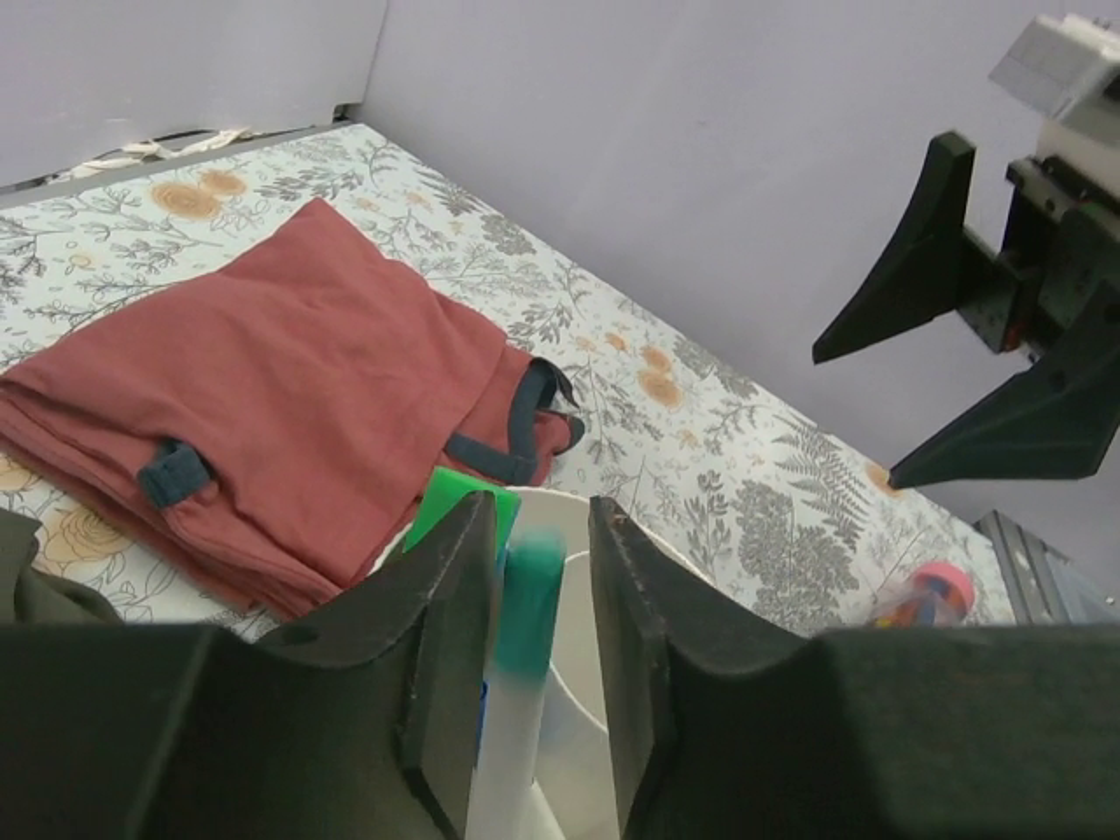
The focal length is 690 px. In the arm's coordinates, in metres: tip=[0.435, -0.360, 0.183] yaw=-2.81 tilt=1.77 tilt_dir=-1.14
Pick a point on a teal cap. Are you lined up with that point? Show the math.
Teal cap: at (529, 602)
Where the gripper would land if lowered straight down: (345, 802)
Error right in the image ≈ 0.000 m
Error up in the image ≈ -0.021 m (measured in the arm's xy plane; from this camera angle, the point appears above the landing spot)
Image right, in the arm's axes = (cos(yaw), sin(yaw)) = (cos(-2.81), sin(-2.81)) = (-0.946, -0.326)
Image up, in the arm's axes = (-sin(yaw), cos(yaw)) = (0.326, -0.946)
Move = error right × image right + error up × image up = 0.000 × (-0.946, -0.326) + (-0.021) × (0.326, -0.946) = (-0.007, 0.020) m
Target = tip + move = (0.435, -0.360) + (-0.007, 0.020) = (0.428, -0.340) m
Length of the move = √((-0.007)² + 0.020²) = 0.021 m
Lined up (within 0.02 m)? 0.021 ≥ 0.02, so no
